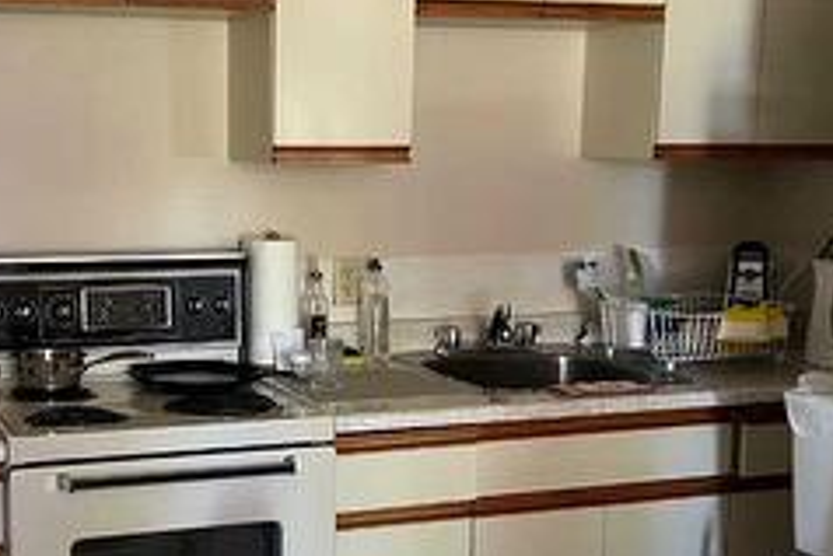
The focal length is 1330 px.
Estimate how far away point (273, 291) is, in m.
2.967
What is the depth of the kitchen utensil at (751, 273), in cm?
321.1
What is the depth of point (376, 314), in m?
3.100
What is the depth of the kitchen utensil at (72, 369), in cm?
272.3
